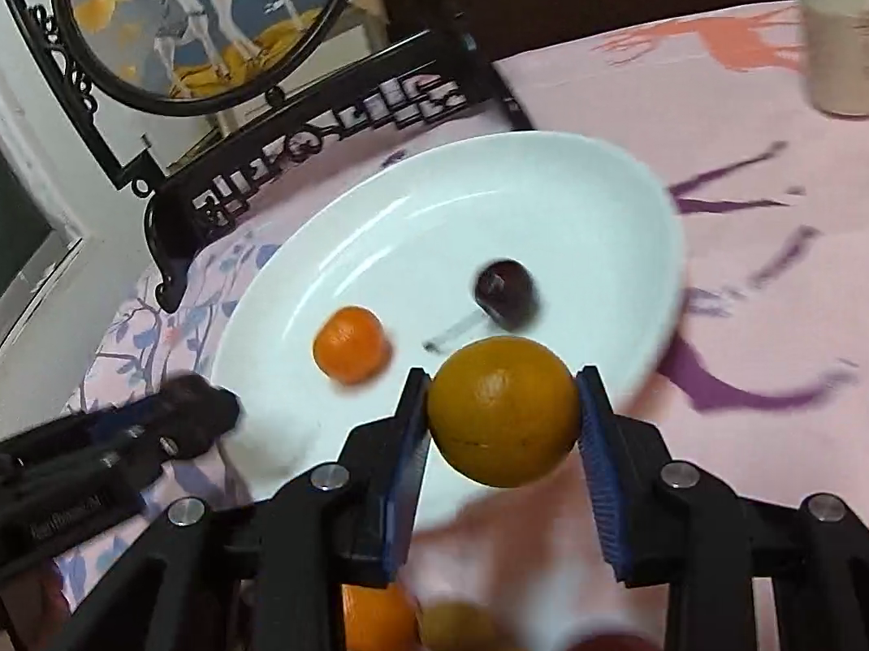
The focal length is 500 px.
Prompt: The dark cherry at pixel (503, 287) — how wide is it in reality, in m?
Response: About 0.032 m

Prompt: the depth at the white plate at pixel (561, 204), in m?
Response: About 0.281 m

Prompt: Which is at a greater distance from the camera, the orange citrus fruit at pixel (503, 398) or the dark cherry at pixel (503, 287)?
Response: The dark cherry

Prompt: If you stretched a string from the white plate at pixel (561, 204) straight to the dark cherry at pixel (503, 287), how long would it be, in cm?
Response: About 8.2 cm

